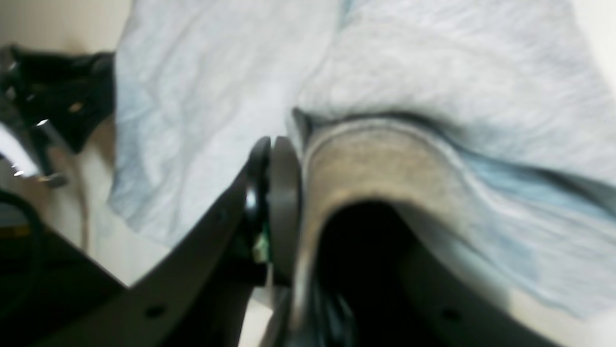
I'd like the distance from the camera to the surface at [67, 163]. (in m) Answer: ~0.394 m
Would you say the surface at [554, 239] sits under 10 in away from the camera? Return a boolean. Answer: true
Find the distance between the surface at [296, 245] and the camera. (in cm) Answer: ~9.0 cm
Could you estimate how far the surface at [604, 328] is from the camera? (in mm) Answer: ~133 mm
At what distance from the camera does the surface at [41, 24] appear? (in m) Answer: ~0.433 m
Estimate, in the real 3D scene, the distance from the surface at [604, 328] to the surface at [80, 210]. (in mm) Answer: ~442 mm
